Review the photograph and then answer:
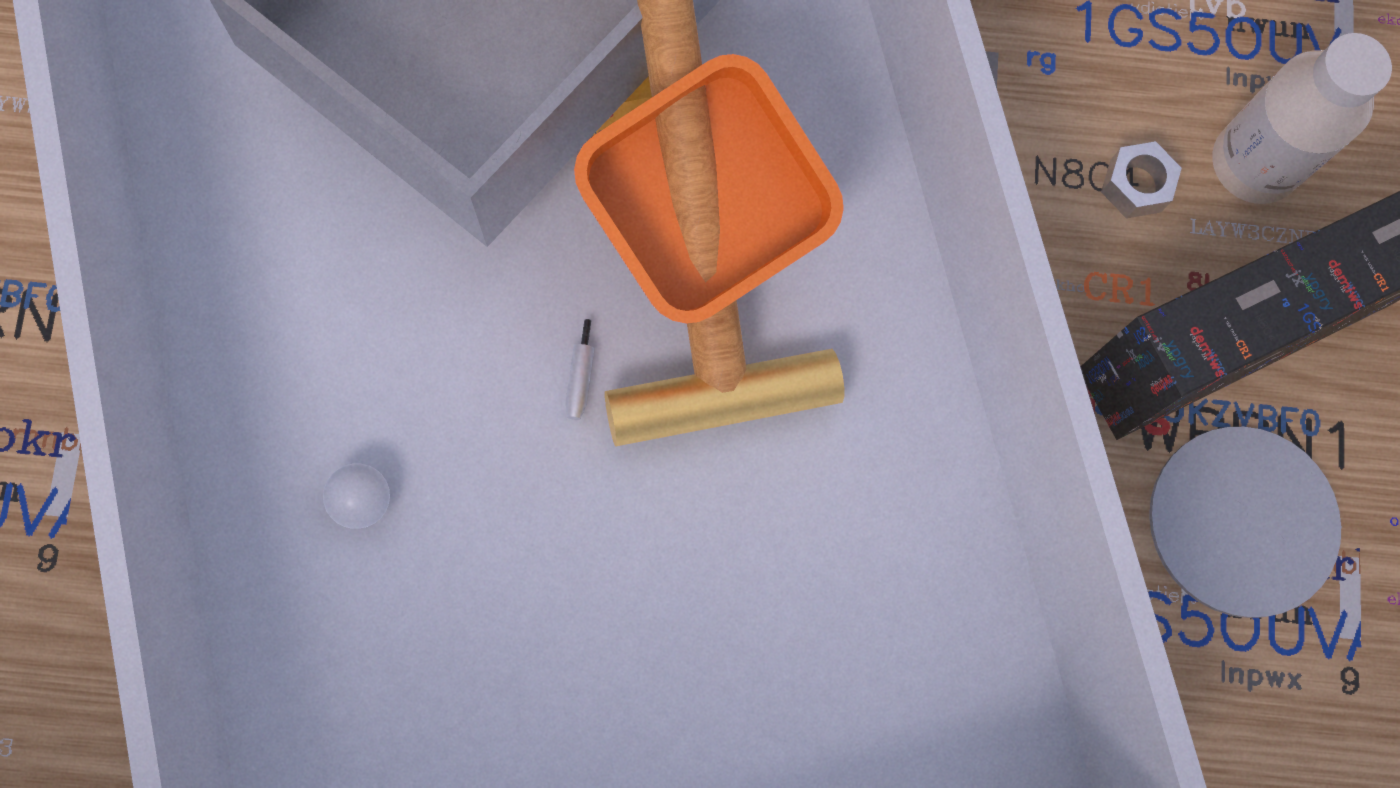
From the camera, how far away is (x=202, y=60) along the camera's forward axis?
0.789m

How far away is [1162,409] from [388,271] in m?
0.370

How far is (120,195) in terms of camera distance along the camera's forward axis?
0.739m

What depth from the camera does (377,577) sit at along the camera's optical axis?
733 mm

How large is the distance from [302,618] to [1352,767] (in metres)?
0.494

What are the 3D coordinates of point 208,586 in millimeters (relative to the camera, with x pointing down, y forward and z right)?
(89, 728, -227)

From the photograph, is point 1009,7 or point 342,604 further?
point 1009,7

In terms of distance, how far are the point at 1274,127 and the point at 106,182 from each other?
1.773ft

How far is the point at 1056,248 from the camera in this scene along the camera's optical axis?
2.601ft

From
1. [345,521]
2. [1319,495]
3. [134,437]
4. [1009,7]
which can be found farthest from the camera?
[1009,7]

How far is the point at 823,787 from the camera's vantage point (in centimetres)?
72.2

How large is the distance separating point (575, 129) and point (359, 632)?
25.2 cm

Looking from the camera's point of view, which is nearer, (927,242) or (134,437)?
(134,437)

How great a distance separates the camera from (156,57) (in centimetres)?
78.8

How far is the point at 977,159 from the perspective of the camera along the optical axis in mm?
695

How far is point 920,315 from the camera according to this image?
0.777 m

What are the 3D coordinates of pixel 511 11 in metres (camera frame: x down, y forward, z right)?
(-0.184, 0.761, -0.091)

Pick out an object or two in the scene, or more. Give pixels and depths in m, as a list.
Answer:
- hammer [697, 215]: 0.714 m
- box [1248, 318]: 0.691 m
